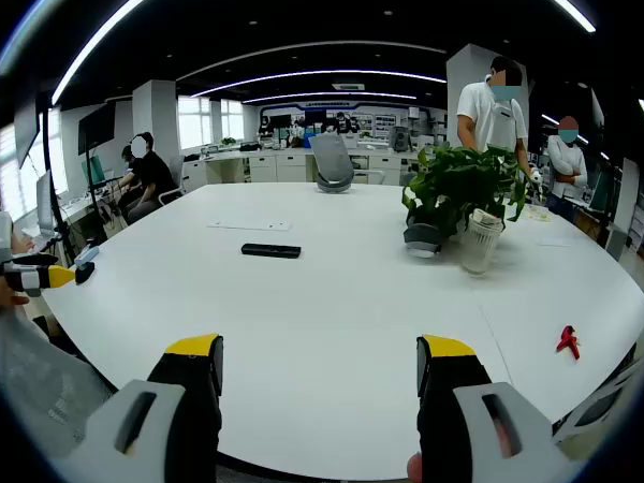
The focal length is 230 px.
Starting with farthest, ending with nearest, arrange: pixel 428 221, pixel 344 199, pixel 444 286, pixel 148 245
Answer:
pixel 344 199 → pixel 148 245 → pixel 428 221 → pixel 444 286

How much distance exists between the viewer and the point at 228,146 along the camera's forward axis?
402.0 cm

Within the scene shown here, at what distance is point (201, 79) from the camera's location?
11.167 feet

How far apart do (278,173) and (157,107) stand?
296.0 cm

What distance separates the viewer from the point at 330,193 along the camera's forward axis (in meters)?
0.997

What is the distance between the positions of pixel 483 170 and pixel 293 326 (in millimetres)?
543

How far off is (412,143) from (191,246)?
3227mm

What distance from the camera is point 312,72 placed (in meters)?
3.588

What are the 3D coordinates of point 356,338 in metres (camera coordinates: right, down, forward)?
(0.053, 0.146, 0.317)

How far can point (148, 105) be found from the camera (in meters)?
2.620

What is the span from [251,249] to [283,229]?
15.2 centimetres

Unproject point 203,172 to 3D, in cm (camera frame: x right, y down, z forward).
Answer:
(-173.6, -100.8, 288.9)

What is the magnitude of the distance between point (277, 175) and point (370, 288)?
2551mm

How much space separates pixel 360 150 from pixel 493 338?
8.291 feet

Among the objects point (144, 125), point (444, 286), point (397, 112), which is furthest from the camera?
point (397, 112)

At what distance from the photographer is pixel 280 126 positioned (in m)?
4.784

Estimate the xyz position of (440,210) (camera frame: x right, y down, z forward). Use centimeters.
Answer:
(29.1, -7.4, 50.0)

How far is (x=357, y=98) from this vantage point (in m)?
4.697

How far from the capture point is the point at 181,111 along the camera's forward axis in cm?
363.0

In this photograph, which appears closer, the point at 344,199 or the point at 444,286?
the point at 444,286

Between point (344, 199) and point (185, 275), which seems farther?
point (344, 199)

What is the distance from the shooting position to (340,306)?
0.382m

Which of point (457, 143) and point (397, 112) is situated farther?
point (397, 112)
